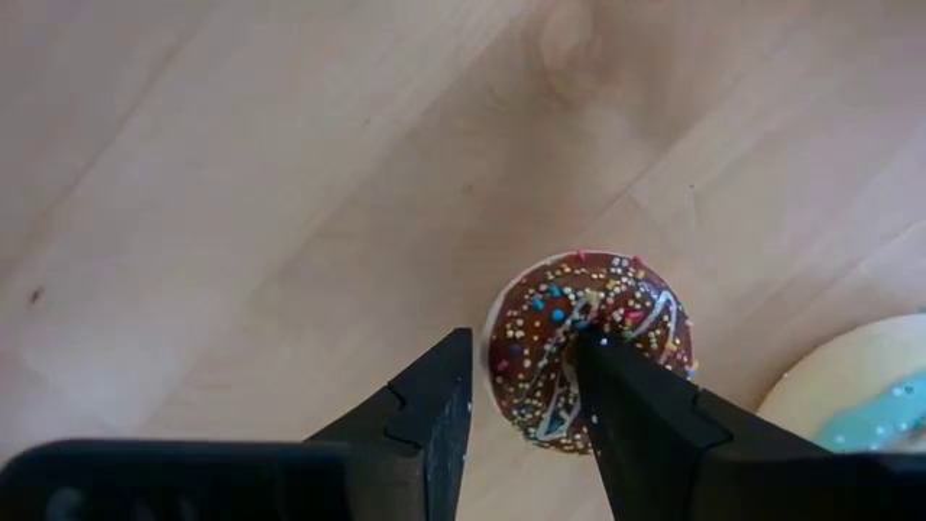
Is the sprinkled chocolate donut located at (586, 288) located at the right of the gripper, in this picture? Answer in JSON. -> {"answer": true}
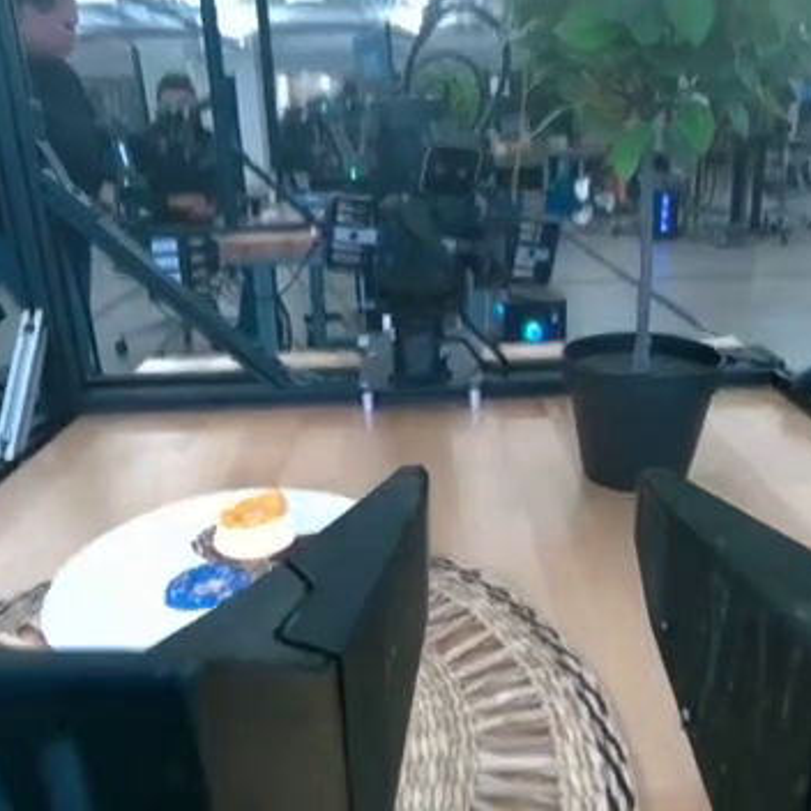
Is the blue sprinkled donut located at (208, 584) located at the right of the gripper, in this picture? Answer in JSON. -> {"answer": false}
